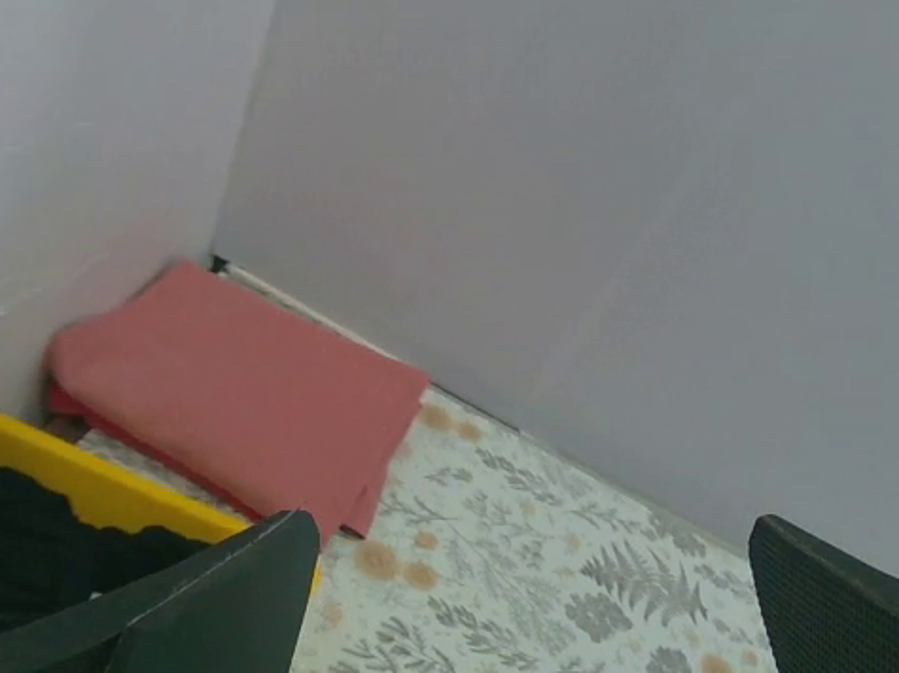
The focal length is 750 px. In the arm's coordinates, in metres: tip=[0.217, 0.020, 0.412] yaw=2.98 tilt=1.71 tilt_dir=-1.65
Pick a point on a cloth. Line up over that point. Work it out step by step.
Cloth: at (21, 558)
Spot straight below the gripper: below the picture
Error right in the picture ~ -0.157 m
Error up in the picture ~ 0.189 m
Picture right, in the arm's axes = (cos(yaw), sin(yaw)) = (cos(2.98), sin(2.98)) = (-0.987, 0.161)
Picture up, in the arm's axes = (-sin(yaw), cos(yaw)) = (-0.161, -0.987)
Move = error right * picture right + error up * picture up = -0.157 * (-0.987, 0.161) + 0.189 * (-0.161, -0.987) = (0.125, -0.212) m
Target = tip + move = (0.217, 0.020) + (0.125, -0.212) = (0.342, -0.192) m
Length of the move = sqrt(0.125**2 + (-0.212)**2) = 0.246 m
Lined up before moving (within 0.02 m)? 0.246 >= 0.02, so no
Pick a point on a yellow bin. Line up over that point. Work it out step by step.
Yellow bin: at (108, 496)
Spot straight below the gripper: below the picture
Error right in the picture ~ -0.131 m
Error up in the picture ~ 0.245 m
Picture right, in the arm's axes = (cos(yaw), sin(yaw)) = (cos(2.98), sin(2.98)) = (-0.987, 0.161)
Picture up, in the arm's axes = (-sin(yaw), cos(yaw)) = (-0.161, -0.987)
Move = error right * picture right + error up * picture up = -0.131 * (-0.987, 0.161) + 0.245 * (-0.161, -0.987) = (0.090, -0.263) m
Target = tip + move = (0.217, 0.020) + (0.090, -0.263) = (0.307, -0.243) m
Length of the move = sqrt(0.090**2 + (-0.263)**2) = 0.278 m
Lined up before moving (within 0.02 m)? 0.278 >= 0.02, so no
